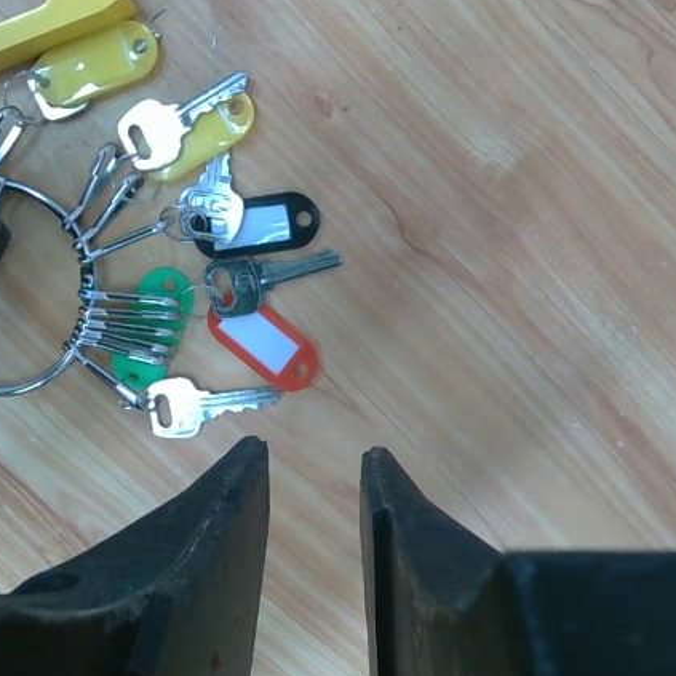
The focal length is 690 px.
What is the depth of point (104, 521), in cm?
28.0
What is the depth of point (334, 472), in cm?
27.5
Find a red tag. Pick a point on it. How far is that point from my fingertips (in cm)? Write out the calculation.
Where the fingertips would meet: at (312, 456), depth ~ 14.9 cm
Red tag: at (259, 336), depth ~ 26.7 cm
Ahead = object depth - fingertip depth = 26.7 - 14.9 = 11.8 cm
Right of the fingertips ~ -2.5 cm
Down from the fingertips ~ -3.2 cm
Straight-line distance = sqrt(ahead**2 + right**2 + down**2) = sqrt(11.8**2 + (-2.5)**2 + (-3.2)**2) = 12.5 cm
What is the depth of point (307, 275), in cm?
26.6
